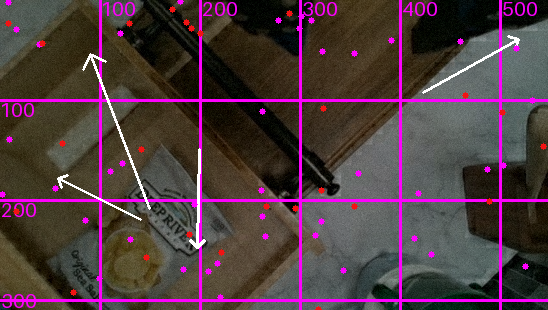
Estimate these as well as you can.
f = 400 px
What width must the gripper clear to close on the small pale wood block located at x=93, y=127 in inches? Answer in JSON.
{"value_in": 1.2}
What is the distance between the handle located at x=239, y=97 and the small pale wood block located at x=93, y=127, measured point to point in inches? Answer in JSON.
{"value_in": 6.7}
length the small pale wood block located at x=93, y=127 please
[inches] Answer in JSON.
{"value_in": 4.6}
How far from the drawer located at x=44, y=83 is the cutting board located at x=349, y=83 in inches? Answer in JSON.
{"value_in": 13.9}
